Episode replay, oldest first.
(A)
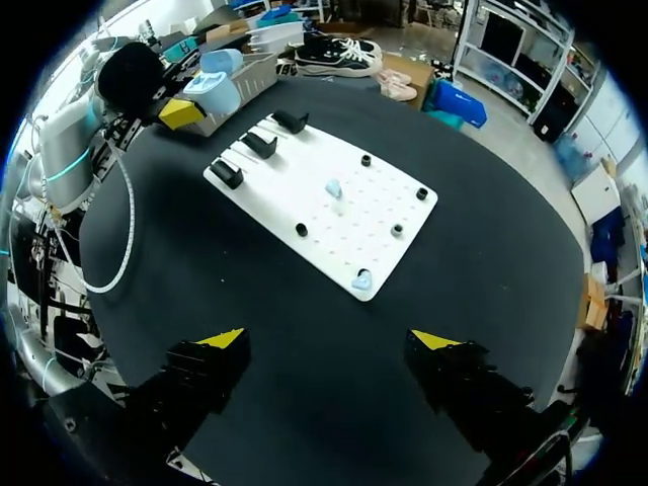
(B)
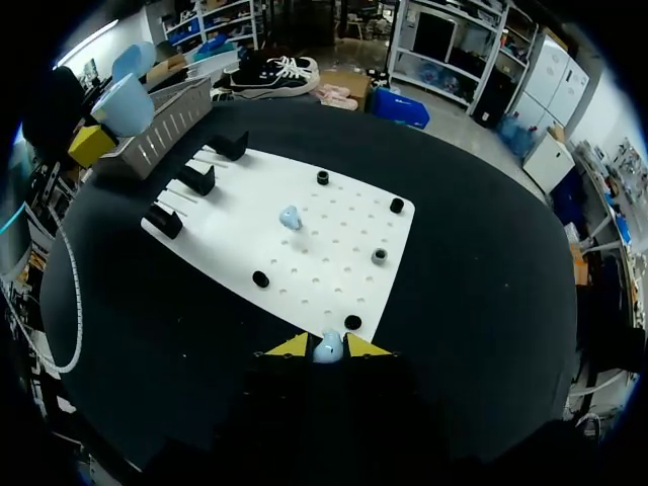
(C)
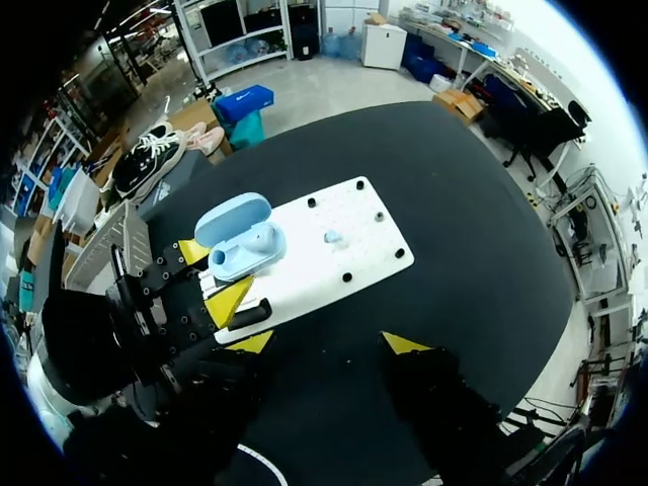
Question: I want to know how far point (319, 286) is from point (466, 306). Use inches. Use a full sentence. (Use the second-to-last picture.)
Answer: Measured in 3D, the distance from point (319, 286) to point (466, 306) is 5.7 inches.

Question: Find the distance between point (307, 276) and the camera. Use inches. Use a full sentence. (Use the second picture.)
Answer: Point (307, 276) sits 6.9 inches from the camera.

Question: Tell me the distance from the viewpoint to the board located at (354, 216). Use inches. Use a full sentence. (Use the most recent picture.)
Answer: From where the picture was taken, the board located at (354, 216) is about 12.0 inches away.

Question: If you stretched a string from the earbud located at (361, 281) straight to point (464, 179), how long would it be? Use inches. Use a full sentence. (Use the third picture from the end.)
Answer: Measured point to point, the earbud located at (361, 281) and point (464, 179) are 8.9 inches apart.

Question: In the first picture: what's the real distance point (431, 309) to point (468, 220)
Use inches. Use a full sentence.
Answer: Taking depth into account, point (431, 309) and point (468, 220) are 5.1 inches apart.

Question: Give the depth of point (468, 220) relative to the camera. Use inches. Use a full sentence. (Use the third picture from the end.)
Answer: Along the camera's viewing axis, point (468, 220) is 9.0 inches out.

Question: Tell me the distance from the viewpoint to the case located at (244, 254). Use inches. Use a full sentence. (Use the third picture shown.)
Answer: The estimated depth of the case located at (244, 254) from the camera is 4.5 inches.

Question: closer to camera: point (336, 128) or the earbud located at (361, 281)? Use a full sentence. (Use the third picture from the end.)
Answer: Comparing point (336, 128) and the earbud located at (361, 281), the smaller distance from the camera belongs to the earbud located at (361, 281).

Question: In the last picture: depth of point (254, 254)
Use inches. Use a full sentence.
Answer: Point (254, 254) is at a depth of 4.6 inches.

